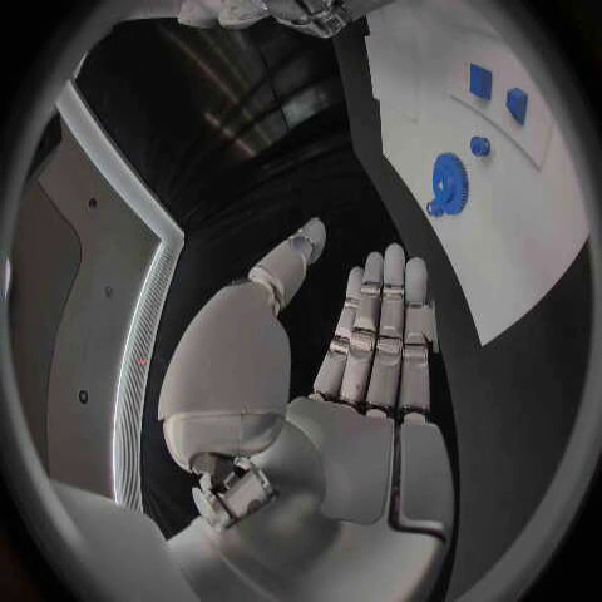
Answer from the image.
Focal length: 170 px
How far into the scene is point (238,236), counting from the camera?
1.074 m
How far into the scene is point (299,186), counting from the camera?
1.048 m
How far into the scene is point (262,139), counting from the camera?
1.019 m
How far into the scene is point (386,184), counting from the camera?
0.378 m
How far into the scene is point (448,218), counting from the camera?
0.164 m
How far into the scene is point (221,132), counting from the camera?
0.903 m
